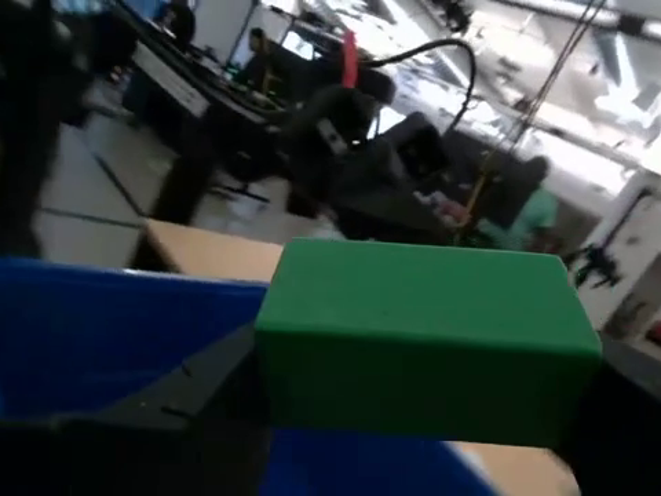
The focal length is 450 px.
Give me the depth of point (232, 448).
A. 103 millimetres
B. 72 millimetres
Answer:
B
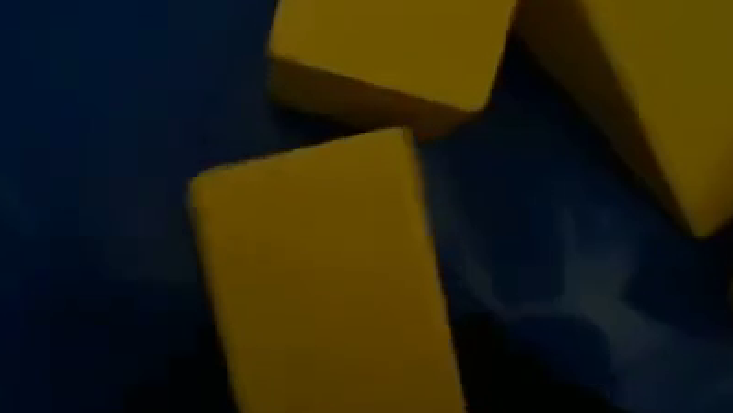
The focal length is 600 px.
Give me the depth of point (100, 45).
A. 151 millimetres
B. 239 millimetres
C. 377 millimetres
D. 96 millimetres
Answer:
D
